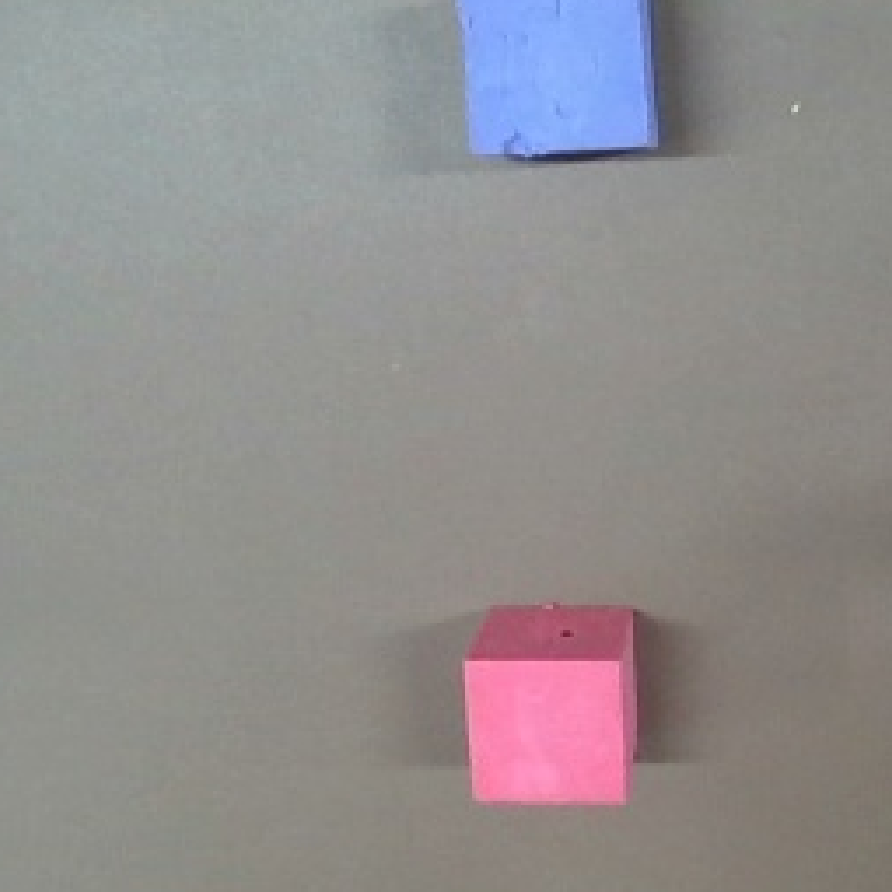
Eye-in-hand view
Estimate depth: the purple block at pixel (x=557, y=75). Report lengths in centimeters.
Depth: 45 cm.
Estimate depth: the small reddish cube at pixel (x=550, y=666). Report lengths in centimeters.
Depth: 51 cm.
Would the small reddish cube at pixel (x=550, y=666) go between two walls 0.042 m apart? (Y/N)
N.
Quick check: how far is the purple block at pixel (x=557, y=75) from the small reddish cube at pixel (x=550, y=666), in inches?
Somewhere around 8 in.
